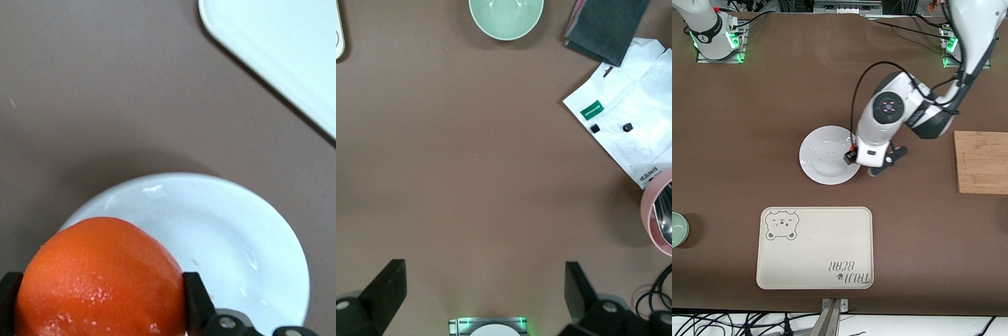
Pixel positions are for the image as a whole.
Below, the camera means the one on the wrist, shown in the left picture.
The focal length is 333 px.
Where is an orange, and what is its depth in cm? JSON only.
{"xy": [100, 288], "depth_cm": 12.1}
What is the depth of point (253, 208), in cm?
25.3
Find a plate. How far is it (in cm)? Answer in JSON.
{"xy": [232, 242], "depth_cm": 27.9}
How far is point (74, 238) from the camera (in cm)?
14.0
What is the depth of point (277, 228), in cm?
25.4
